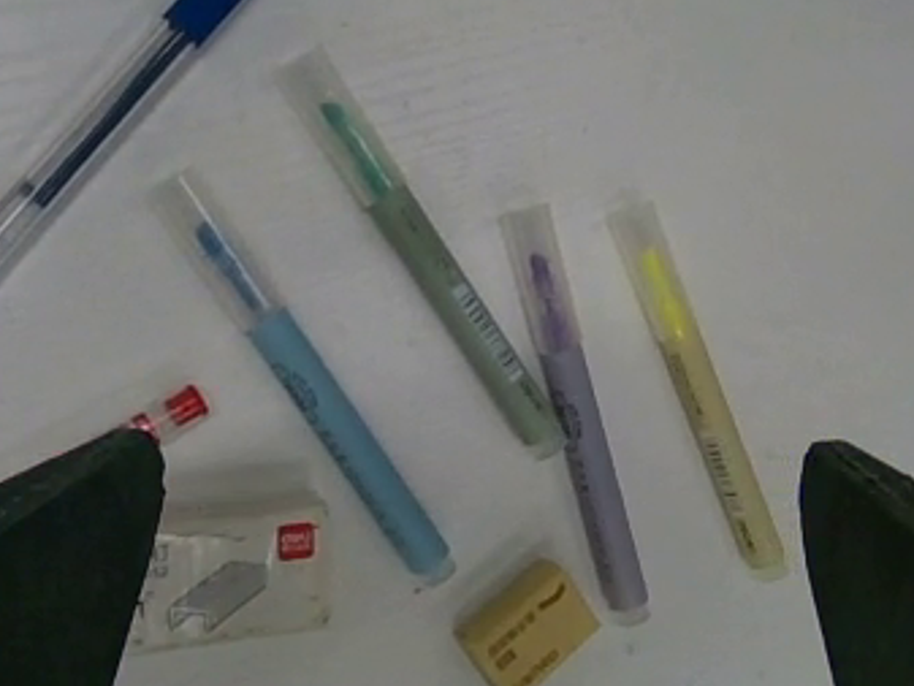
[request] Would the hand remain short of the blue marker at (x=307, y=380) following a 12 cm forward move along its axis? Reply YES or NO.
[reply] NO
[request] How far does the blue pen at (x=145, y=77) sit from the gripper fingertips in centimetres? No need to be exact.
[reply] Around 14 cm
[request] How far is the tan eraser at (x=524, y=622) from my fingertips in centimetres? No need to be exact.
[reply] Around 14 cm
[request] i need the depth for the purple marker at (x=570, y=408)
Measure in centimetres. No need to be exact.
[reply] Around 28 cm
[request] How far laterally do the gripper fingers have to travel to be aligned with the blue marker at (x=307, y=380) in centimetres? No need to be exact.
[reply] 4 cm left
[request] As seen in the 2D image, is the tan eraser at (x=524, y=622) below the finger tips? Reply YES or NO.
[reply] YES
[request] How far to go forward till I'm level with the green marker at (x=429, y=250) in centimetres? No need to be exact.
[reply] Around 10 cm
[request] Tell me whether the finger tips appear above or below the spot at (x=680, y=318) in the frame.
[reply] Below
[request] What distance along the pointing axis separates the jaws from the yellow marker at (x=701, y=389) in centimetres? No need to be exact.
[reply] Around 10 cm
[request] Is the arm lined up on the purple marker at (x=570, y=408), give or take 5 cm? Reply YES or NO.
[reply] NO
